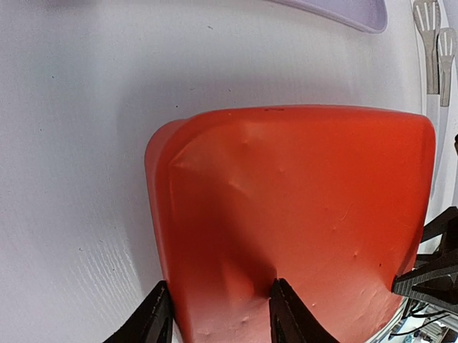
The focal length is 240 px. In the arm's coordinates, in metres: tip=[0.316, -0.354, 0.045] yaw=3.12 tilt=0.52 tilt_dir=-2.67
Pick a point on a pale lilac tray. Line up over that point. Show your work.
Pale lilac tray: at (366, 16)
Going straight down, the gripper lands at: (221, 293)
Gap right in the image ≈ 0.157 m
Gap up in the image ≈ 0.167 m
Image right, in the arm's axes = (cos(yaw), sin(yaw)) = (cos(3.12), sin(3.12)) = (-1.000, 0.022)
Image up, in the arm's axes = (-sin(yaw), cos(yaw)) = (-0.022, -1.000)
Move = gap right · image right + gap up · image up = 0.157 · (-1.000, 0.022) + 0.167 · (-0.022, -1.000) = (-0.161, -0.164) m
Target = tip + move = (0.316, -0.354) + (-0.161, -0.164) = (0.155, -0.518) m
Distance to move = √((-0.161)² + (-0.164)²) = 0.230 m
Lined up before the move (within 0.02 m)? 0.230 ≥ 0.02, so no
